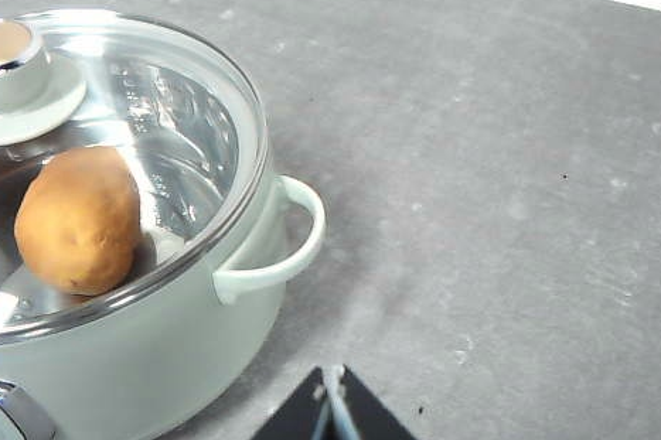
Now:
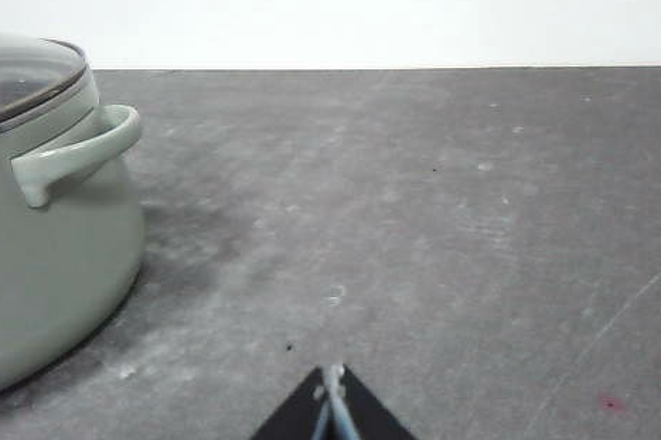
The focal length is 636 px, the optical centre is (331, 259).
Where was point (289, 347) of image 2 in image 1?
[421, 409]
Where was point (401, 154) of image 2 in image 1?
[530, 143]
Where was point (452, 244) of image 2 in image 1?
[578, 299]
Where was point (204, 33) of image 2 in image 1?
out of view
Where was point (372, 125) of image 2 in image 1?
[501, 84]
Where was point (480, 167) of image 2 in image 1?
[613, 184]
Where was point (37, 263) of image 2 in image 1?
[219, 344]
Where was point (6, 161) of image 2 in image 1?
[210, 274]
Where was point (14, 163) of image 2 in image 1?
[216, 275]
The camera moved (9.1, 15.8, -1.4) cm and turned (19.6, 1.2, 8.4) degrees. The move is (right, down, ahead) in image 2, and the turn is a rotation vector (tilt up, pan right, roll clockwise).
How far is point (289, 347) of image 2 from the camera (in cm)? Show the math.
In image 1: (421, 409)
Lens distortion: small
With the camera's turn undone = (421, 409) rotated by (-19.6, -1.2, -8.4) degrees = (462, 651)
Shift in y = 651 - 347 = 304 px
Pixels from centre = 651 - 259 = 392 px
Depth = (focal length * move down - pixels from centre * move ahead) / shift = (636 * 15.8 - 392 * (-1.4)) / 304 = (10048.8 - (-548.8)) / 304 = 10597.6 / 304 = 34.9 cm
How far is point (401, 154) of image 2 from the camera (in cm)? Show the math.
In image 1: (530, 143)
Lens distortion: small
With the camera's turn undone = (530, 143) rotated by (-19.6, -1.2, -8.4) degrees = (511, 335)
Shift in y = 335 - 154 = 181 px
Pixels from centre = 335 - 259 = 76 px
Depth = (focal length * move down - pixels from centre * move ahead) / shift = (636 * 15.8 - 76 * (-1.4)) / 181 = (10048.8 - (-106.4)) / 181 = 10155.2 / 181 = 56.1 cm
